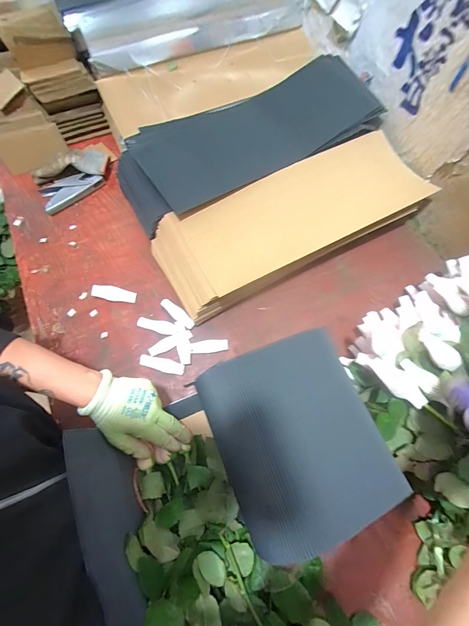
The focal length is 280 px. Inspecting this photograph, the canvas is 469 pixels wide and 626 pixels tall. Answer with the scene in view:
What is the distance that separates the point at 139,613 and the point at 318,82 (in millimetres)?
1019

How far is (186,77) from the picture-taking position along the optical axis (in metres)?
0.755

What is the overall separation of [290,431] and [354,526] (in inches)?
4.08

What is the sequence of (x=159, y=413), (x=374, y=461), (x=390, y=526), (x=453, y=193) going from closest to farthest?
(x=374, y=461) → (x=159, y=413) → (x=390, y=526) → (x=453, y=193)

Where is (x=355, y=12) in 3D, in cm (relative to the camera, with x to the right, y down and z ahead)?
(28.1, -69.8, 65.8)

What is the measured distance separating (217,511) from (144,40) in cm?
100.4

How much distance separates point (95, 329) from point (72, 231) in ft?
0.845

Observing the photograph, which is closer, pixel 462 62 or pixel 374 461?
pixel 374 461

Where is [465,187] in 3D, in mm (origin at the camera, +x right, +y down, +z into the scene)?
(487, -263, 593)

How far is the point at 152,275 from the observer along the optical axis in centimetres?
62.5

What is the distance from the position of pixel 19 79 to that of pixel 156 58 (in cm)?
34.2

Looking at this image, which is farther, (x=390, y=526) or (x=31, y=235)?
(x=31, y=235)

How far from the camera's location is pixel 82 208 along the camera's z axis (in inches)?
27.60

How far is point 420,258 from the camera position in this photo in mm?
689

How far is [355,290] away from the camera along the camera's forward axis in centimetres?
64.2

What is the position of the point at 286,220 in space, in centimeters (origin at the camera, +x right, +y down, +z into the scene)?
(10.7, -18.8, 57.1)

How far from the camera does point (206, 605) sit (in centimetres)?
35.4

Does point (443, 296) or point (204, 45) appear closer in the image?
point (443, 296)

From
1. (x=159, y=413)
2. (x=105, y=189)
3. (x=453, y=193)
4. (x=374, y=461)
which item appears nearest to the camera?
(x=374, y=461)

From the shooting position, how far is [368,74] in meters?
0.696

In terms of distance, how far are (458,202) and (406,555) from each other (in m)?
0.696

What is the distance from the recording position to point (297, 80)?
700 mm

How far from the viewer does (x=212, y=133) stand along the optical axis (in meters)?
0.687
